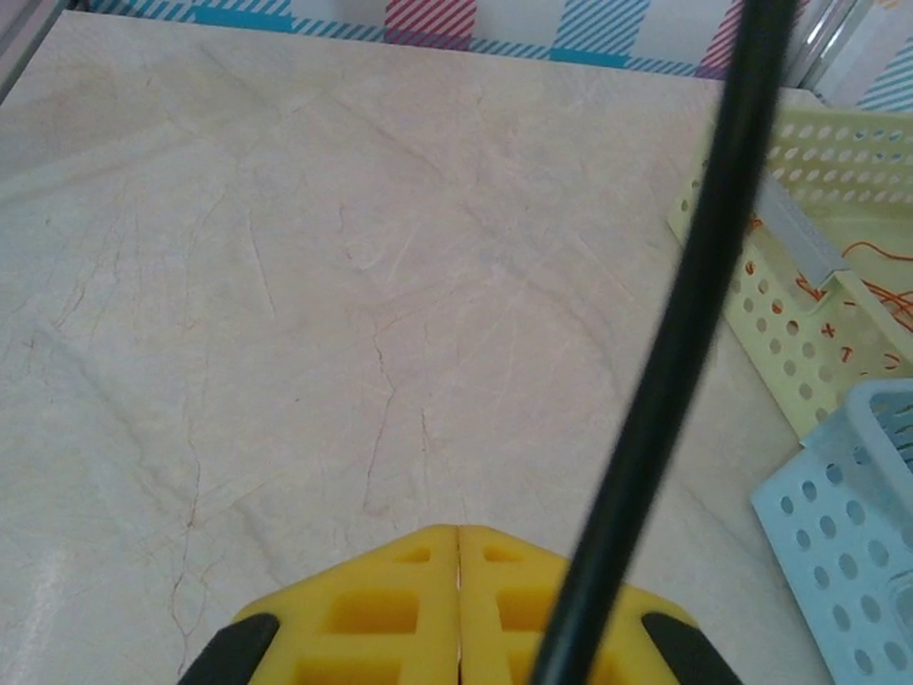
How far is the basket near (x=835, y=517) from where the fingertips are? Reply in plain English.
I'd put it at 0.188 m.
